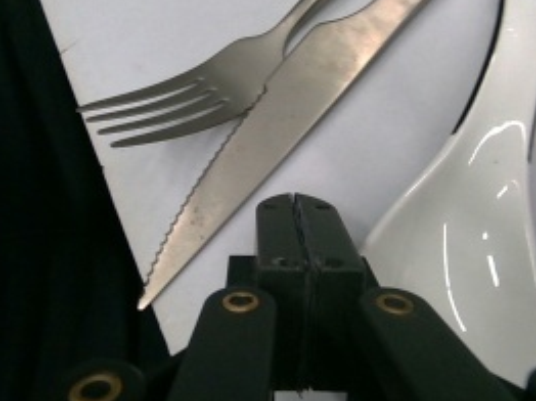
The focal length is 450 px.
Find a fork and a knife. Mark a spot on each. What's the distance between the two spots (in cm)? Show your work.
Fork: at (209, 95), depth ~ 13.2 cm
Knife: at (318, 72), depth ~ 13.0 cm
Offset across the image ~ 3.2 cm
Depth offset = 13.2 - 13.0 = 0.2 cm
Straight-line distance = sqrt(offset across the image**2 + depth offset**2) = sqrt(3.2**2 + 0.2**2) = 3.2 cm
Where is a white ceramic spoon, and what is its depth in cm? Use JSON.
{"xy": [451, 244], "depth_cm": 10.6}
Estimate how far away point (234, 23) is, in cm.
14.4
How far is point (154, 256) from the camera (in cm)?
12.0
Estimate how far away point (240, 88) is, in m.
0.131
